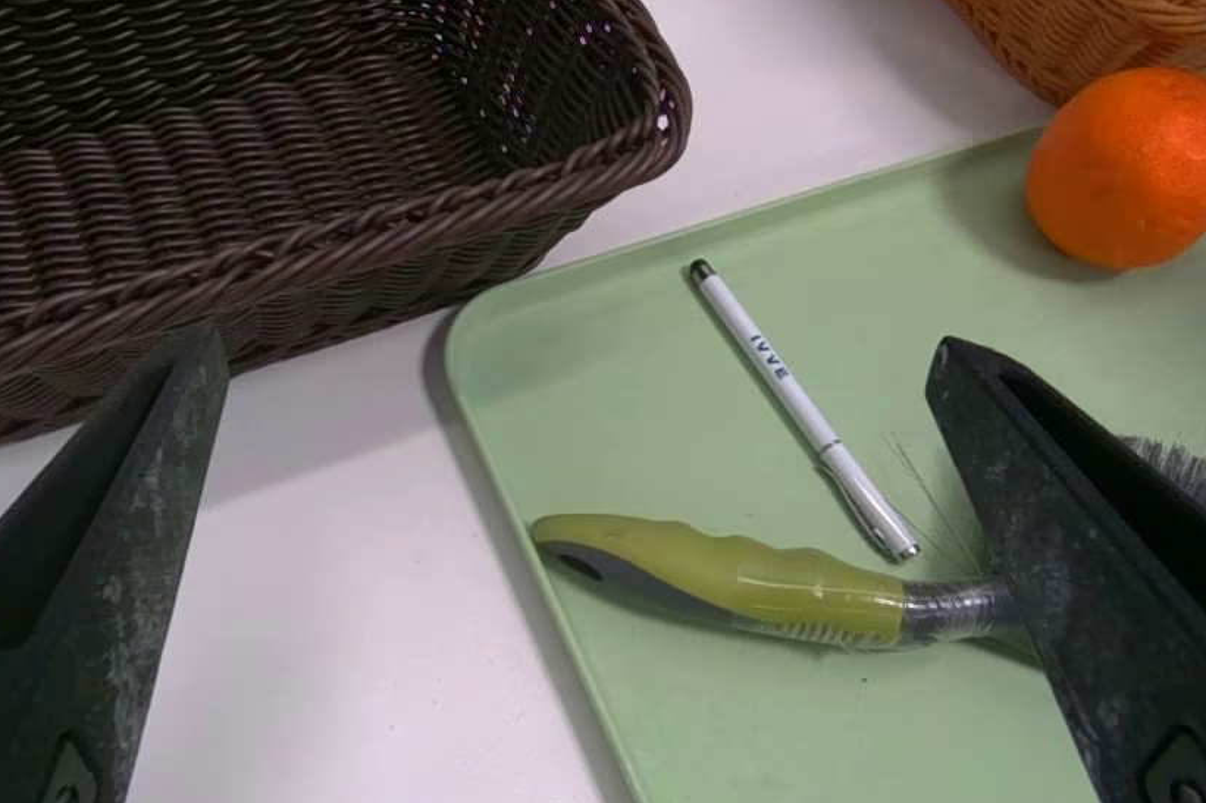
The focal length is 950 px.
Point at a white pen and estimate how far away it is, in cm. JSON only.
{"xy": [801, 407], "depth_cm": 34.9}
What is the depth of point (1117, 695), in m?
0.09
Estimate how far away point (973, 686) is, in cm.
30.8
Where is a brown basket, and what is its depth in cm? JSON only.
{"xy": [150, 121], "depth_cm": 40.1}
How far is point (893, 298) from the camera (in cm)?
38.7
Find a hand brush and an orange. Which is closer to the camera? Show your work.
Hand brush: pixel (739, 580), depth ≈ 29.3 cm
Orange: pixel (1139, 163), depth ≈ 34.9 cm
Depths: 29.3 < 34.9
Closer to the camera: hand brush
